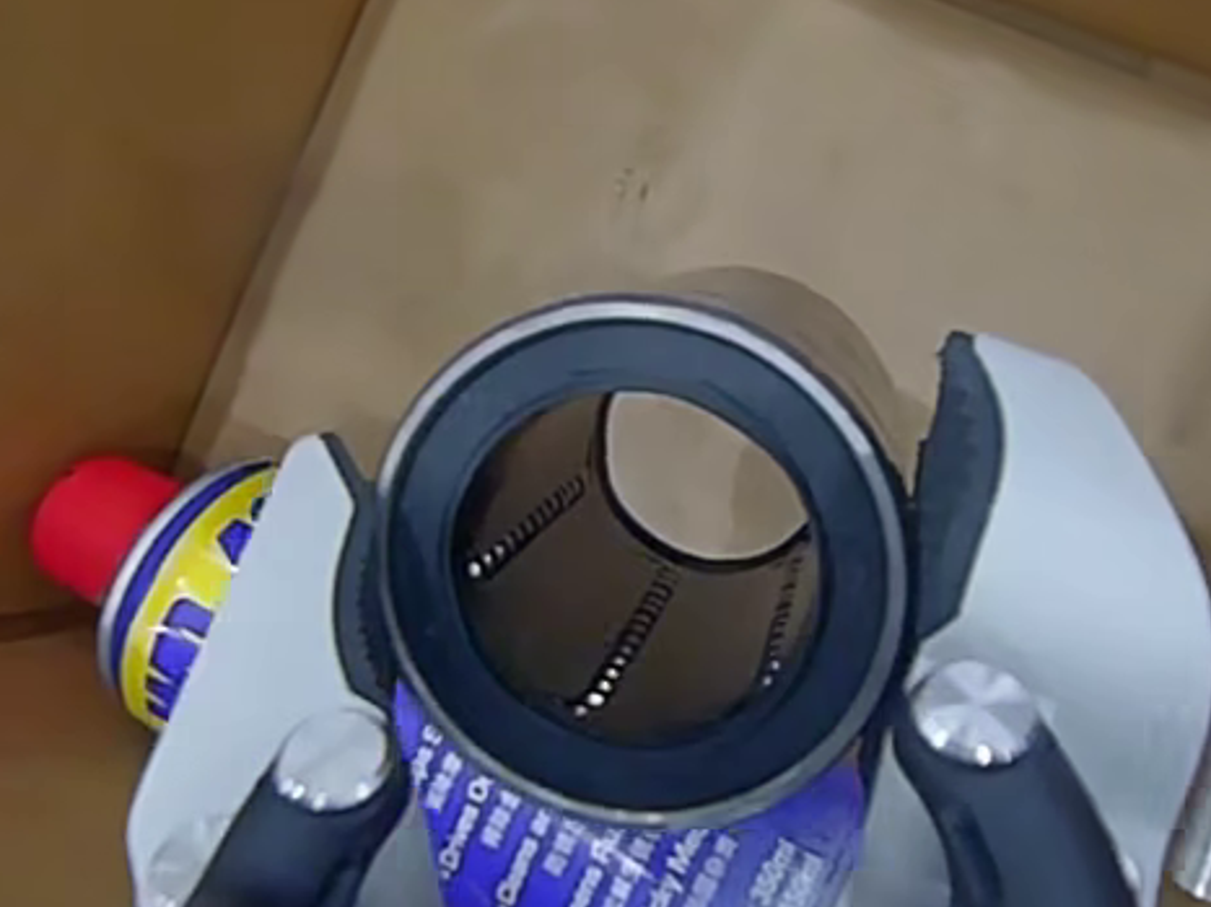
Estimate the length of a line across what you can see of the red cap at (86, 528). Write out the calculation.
Actual size ~ 3.2 cm
Edges: (50, 582), (133, 460)
Apparent size = sqrt((133 - 50)**2 + (582 - 460)**2) = 148 px
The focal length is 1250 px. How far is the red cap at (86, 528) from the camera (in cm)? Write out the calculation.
Distance from the camera = focal length * actual size / apparent size = 1250 * 3.2 / 148 = 27.0 cm
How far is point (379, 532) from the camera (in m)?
0.11
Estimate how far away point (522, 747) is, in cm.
10.8
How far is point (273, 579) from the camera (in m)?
0.11
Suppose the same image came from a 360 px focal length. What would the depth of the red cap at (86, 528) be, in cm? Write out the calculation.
Distance from the camera = focal length * actual size / apparent size = 360 * 3.2 / 148 = 7.8 cm
